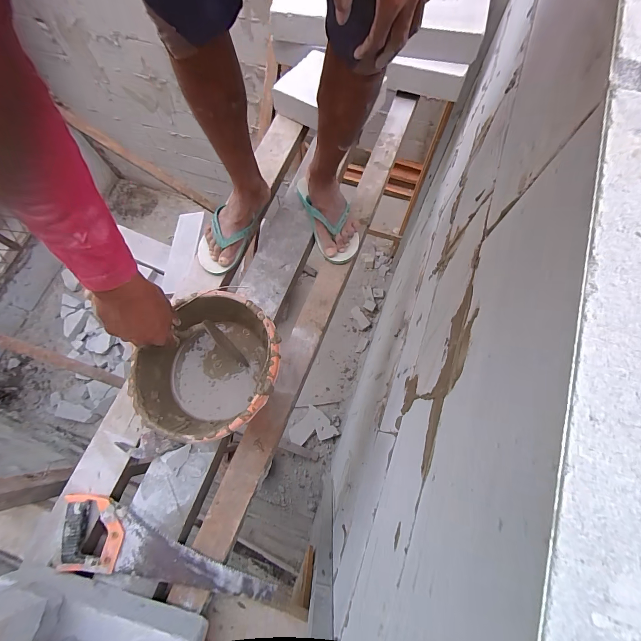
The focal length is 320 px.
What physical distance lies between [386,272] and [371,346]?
0.701 metres

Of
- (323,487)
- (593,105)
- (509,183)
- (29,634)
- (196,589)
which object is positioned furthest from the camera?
(323,487)

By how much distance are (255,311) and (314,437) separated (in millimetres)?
2087

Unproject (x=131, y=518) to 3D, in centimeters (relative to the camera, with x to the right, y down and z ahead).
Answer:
(-35.5, 37.1, 60.3)

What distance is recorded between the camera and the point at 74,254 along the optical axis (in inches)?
13.54

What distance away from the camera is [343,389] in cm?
261.5

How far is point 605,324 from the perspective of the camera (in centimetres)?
17.0

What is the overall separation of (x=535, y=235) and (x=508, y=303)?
2.33 inches

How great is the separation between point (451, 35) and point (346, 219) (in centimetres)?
55.4

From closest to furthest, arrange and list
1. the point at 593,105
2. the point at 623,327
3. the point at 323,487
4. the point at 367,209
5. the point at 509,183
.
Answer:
the point at 623,327
the point at 593,105
the point at 509,183
the point at 367,209
the point at 323,487

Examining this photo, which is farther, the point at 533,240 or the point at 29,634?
the point at 29,634

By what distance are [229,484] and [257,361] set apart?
0.825 ft

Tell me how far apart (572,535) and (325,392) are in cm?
250.5

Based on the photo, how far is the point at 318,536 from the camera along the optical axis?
6.799 feet

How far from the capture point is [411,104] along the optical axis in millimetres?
968

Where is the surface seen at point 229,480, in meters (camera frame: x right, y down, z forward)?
(-0.182, 0.319, 0.639)

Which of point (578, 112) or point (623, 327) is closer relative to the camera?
point (623, 327)

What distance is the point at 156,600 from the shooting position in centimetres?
56.3

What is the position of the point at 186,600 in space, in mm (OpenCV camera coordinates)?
(-235, 492, 565)

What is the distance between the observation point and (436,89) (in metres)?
0.981

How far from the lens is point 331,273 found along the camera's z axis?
2.618 ft

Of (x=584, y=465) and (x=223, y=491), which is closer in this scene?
(x=584, y=465)

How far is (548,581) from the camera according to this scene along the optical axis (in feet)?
0.450
